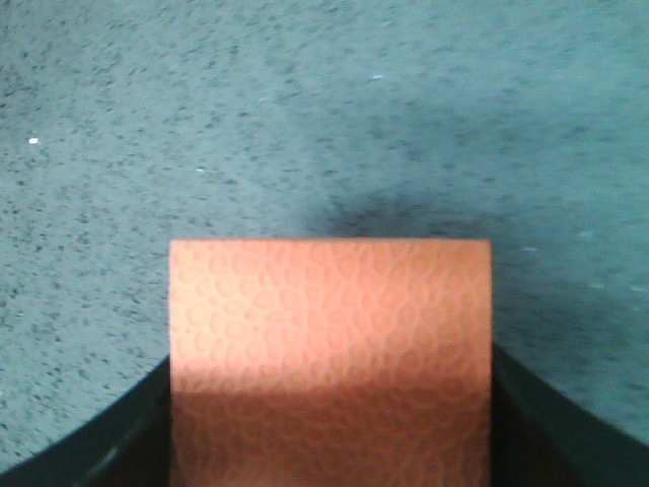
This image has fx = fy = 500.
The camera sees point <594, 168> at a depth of 204mm.
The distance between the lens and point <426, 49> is 221mm.
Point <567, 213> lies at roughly 203mm from the camera.
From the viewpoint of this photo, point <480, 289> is 91mm away.
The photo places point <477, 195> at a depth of 208mm.
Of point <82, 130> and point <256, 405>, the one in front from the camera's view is point <256, 405>.
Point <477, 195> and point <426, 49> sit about 69mm from each other.
